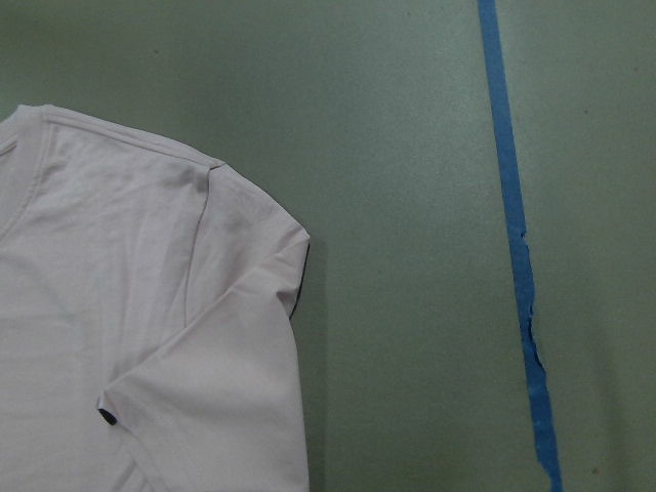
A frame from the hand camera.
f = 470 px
Operator: What depth would a depth sensor at the camera report for point (499, 173)?
[A] 267 mm
[B] 454 mm
Robot: A
Operator: what's the gap in depth from point (463, 128) to point (75, 100)
[A] 32 mm
[B] 45 mm
Robot: B
Operator: Depth estimate for point (358, 117), please.
[A] 288 mm
[B] 170 mm
[C] 823 mm
[D] 487 mm
Robot: A
Operator: Depth estimate for point (191, 317), please.
[A] 274 mm
[B] 167 mm
Robot: A
Operator: Measure the straight-line distance from point (75, 100) to point (64, 213).
[A] 14 mm
[B] 45 mm
[C] 81 mm
[D] 25 mm
Robot: C
